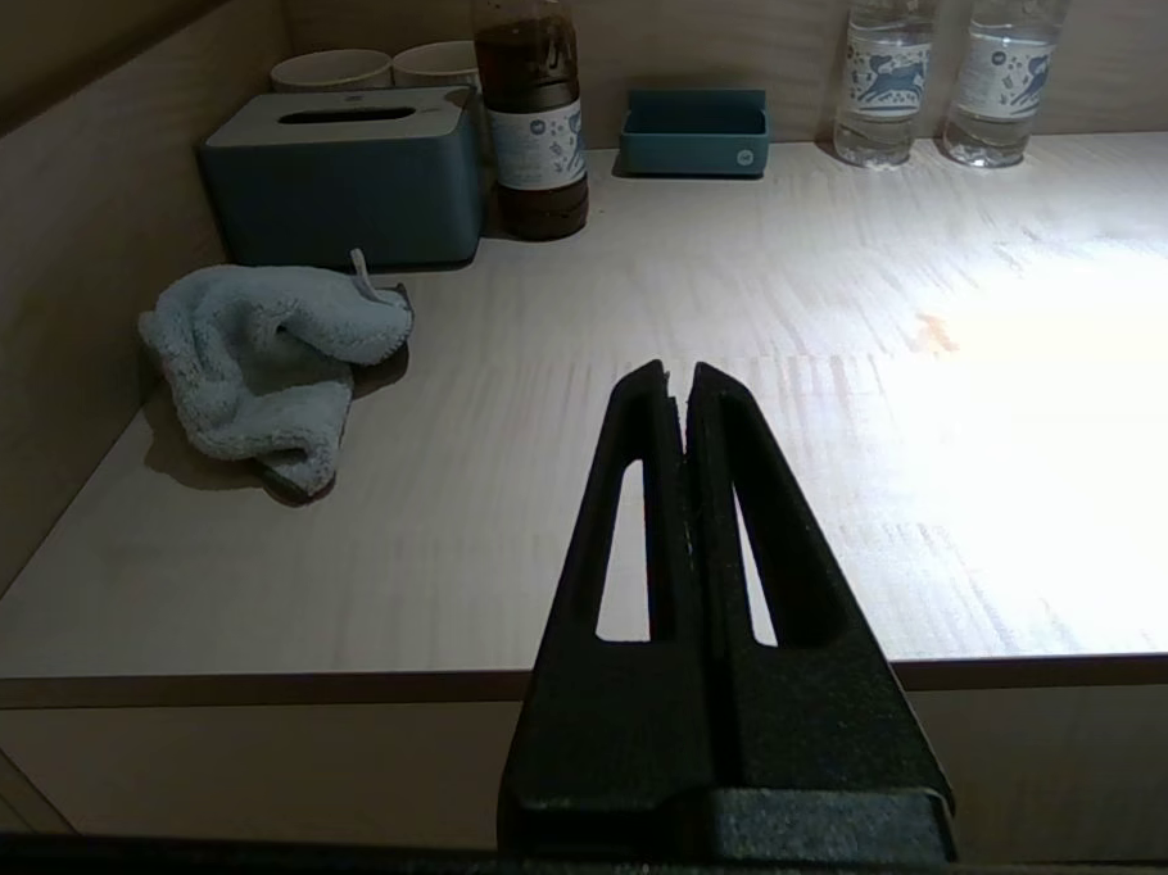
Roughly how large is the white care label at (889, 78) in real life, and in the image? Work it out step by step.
Actual span ≈ 5.8 cm
Edges: (845, 73), (924, 82)
Apparent span = √((924 − 845)² + (82 − 73)²) = 80 px
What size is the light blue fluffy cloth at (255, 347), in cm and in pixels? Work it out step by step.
Actual span ≈ 10.1 cm
Edges: (159, 297), (350, 397)
Apparent span = √((350 − 159)² + (397 − 297)²) = 216 px
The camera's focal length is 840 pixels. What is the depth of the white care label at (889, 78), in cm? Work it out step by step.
Distance = focal length × actual span / apparent span = 840 × 5.8 / 80 = 60.9 cm
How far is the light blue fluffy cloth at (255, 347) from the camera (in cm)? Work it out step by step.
Distance = focal length × actual span / apparent span = 840 × 10.1 / 216 = 39.3 cm
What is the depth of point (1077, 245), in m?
0.551
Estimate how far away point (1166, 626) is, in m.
0.312
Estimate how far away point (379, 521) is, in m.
0.371
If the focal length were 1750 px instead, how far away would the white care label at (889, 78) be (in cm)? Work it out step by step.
Distance = focal length × actual span / apparent span = 1750 × 5.8 / 80 = 126.9 cm
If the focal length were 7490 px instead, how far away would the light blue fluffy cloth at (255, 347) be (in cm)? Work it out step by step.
Distance = focal length × actual span / apparent span = 7490 × 10.1 / 216 = 350.2 cm
